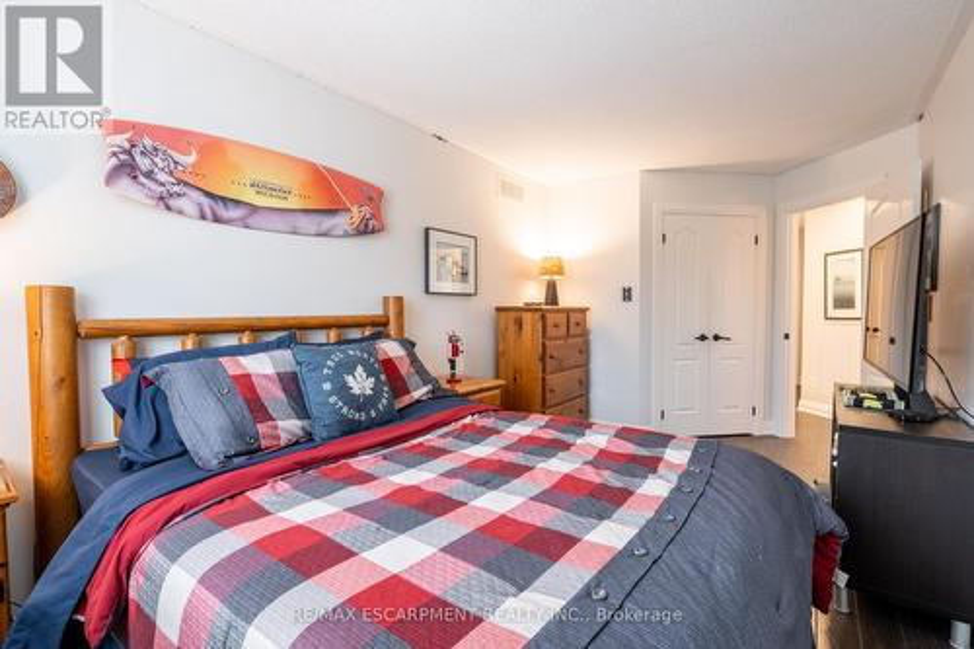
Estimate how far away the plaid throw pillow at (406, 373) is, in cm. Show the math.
Opposite edges: (385, 338), (409, 405)
Real span ≈ 33.2 cm
Apparent span = √((409 − 385)² + (405 − 338)²) = 71 px
Focal length ≈ 460 px
Depth = focal length × real span / apparent span = 460 × 33.2 / 71 = 215.1 cm
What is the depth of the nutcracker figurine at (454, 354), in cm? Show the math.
Opposite edges: (454, 331), (455, 383)
Real span ≈ 33.7 cm
Apparent span = √((455 − 454)² + (383 − 331)²) = 52 px
Depth = focal length × real span / apparent span = 460 × 33.7 / 52 = 298.1 cm
